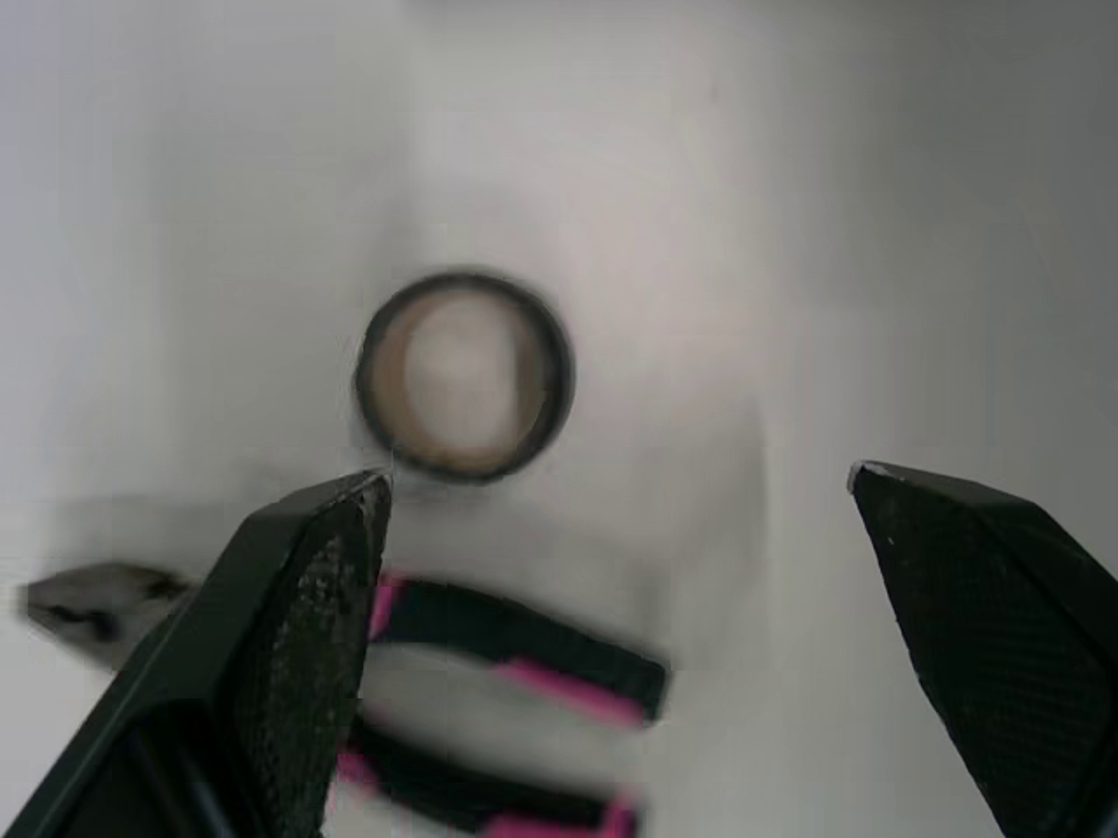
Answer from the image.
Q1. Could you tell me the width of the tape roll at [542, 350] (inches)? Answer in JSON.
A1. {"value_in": 1.7}

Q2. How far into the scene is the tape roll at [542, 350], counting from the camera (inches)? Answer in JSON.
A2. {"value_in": 4.9}

